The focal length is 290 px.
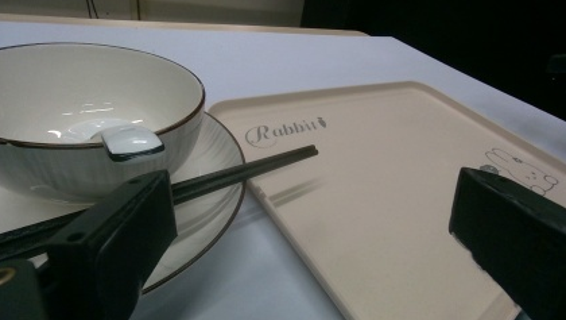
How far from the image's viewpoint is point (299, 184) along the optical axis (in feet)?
0.77

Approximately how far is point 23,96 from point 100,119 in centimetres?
3.9

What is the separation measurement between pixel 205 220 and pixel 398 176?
18.5 cm

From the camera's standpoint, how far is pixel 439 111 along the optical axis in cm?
42.1

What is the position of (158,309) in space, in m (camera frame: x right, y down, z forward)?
(-0.061, 0.074, 0.142)

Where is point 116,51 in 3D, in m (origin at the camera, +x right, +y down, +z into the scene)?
(-0.111, -0.072, 0.193)

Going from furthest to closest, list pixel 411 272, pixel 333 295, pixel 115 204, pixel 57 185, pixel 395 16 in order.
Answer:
pixel 395 16
pixel 411 272
pixel 333 295
pixel 57 185
pixel 115 204

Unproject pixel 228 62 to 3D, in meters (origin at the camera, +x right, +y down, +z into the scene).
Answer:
(-0.071, -0.127, 0.381)

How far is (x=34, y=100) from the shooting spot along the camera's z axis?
0.17 meters

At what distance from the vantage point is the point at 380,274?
0.19m

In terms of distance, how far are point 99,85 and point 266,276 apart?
16.3 cm

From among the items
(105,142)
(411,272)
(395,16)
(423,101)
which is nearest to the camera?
(105,142)

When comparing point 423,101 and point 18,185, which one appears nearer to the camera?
point 18,185

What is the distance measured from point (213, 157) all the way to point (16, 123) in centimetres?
11.3

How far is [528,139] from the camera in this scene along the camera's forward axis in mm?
423

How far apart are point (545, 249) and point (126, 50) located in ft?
0.75

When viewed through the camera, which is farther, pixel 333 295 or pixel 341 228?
pixel 341 228

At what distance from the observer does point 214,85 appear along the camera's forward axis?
32.6cm

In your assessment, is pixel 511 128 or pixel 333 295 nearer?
pixel 333 295

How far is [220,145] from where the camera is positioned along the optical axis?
214 mm

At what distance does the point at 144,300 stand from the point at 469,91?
60.7 cm

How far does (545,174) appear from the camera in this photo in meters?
0.34

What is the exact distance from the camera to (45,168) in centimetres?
11.5
